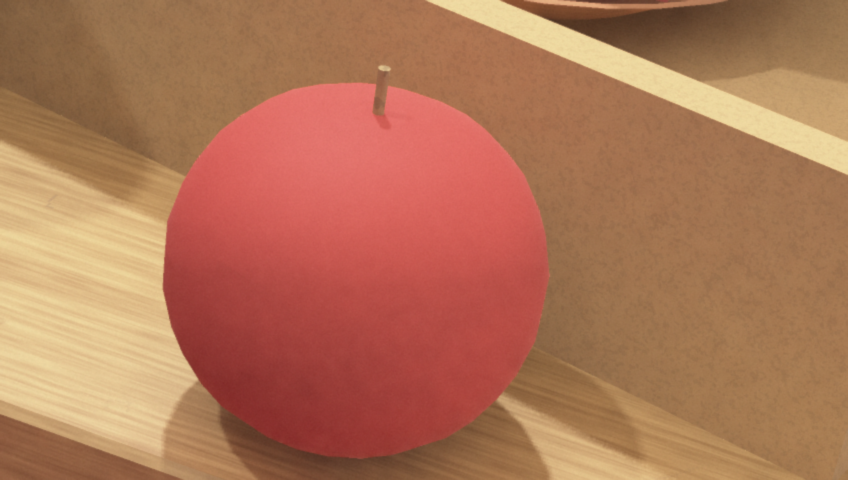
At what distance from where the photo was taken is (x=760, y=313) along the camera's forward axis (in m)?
0.440

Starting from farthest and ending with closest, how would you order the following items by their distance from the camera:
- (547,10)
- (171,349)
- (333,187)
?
1. (547,10)
2. (171,349)
3. (333,187)

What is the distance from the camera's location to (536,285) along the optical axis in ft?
1.356

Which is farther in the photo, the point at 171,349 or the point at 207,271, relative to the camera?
the point at 171,349

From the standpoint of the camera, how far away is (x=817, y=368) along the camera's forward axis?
1.435ft

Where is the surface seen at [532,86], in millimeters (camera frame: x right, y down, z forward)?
(24, -35, 453)

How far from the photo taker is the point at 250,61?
1.635ft

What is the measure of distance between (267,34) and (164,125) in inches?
1.89

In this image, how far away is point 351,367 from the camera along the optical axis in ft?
1.287

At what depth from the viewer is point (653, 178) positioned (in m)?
0.443

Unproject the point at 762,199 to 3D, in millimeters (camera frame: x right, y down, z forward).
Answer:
(73, -9, 429)

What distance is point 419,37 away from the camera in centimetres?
46.6

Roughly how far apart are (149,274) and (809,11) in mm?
282

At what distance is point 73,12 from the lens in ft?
1.731

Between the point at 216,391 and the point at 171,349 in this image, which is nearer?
the point at 216,391

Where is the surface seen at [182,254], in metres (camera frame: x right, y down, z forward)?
(-0.049, 0.003, 0.407)

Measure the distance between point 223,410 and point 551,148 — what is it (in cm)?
9.5

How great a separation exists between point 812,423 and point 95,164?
20.0 cm

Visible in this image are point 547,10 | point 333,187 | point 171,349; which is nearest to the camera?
point 333,187

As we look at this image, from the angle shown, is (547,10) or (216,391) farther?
(547,10)

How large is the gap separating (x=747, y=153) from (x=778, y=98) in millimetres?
187

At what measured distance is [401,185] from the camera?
394mm

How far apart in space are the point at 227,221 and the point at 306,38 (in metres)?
0.099
